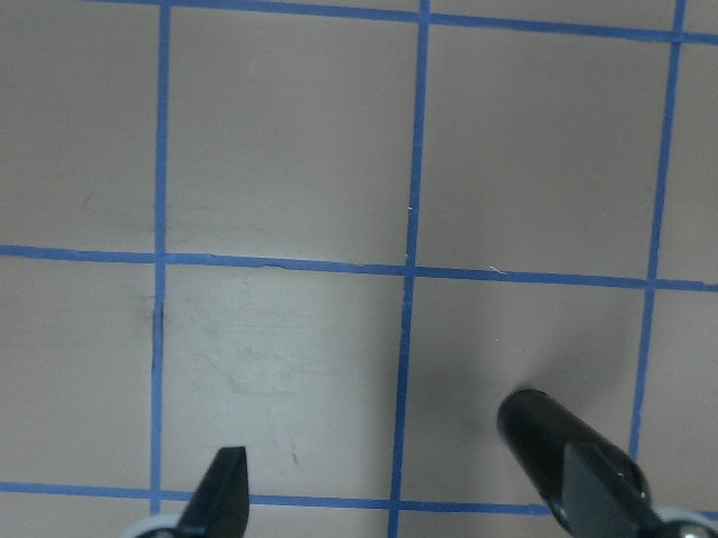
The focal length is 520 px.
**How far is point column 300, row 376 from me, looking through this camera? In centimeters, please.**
About 51.4 cm.

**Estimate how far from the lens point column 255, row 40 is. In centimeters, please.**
About 48.5 cm.

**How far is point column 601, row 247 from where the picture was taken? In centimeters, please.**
About 51.2 cm.

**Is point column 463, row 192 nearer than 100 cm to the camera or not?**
Yes.

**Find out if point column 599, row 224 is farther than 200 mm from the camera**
Yes.

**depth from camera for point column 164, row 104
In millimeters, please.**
About 487 mm.

